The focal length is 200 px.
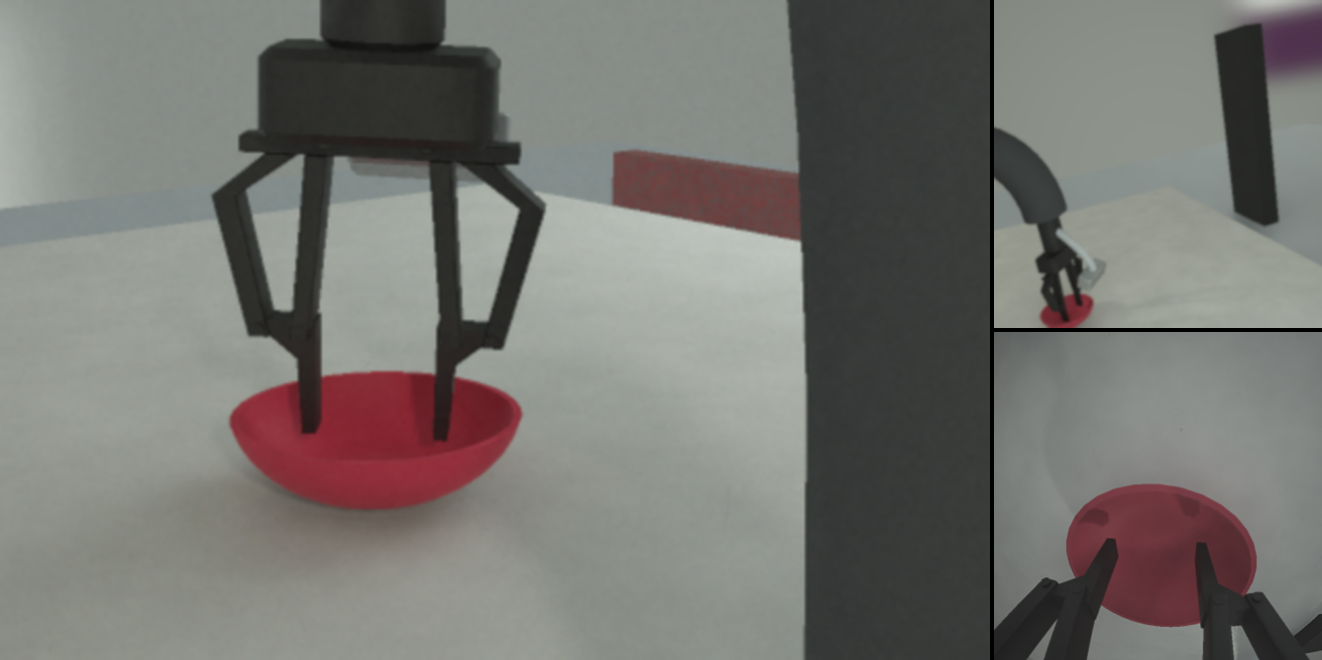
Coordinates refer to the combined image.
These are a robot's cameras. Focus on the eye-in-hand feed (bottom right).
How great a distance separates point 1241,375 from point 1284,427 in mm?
35

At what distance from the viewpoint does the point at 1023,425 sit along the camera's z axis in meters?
0.102

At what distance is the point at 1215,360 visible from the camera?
76mm

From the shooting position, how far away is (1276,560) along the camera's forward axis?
11.4cm

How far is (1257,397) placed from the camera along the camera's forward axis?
8.0cm

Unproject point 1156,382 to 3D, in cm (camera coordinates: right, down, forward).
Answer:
(-0.2, -5.5, 8.5)

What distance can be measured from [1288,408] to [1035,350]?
0.499ft

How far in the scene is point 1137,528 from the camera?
0.369ft

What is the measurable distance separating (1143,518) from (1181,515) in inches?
0.85

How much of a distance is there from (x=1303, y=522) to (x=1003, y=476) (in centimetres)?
21.6

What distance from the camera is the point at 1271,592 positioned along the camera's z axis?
0.127m

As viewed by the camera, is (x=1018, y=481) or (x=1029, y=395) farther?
(x=1018, y=481)

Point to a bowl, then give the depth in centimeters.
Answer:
(1160, 549), 11.6 centimeters

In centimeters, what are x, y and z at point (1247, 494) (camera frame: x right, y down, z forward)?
(4.9, -0.1, 10.0)

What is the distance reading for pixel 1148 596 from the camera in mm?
126

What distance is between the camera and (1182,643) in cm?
17.0
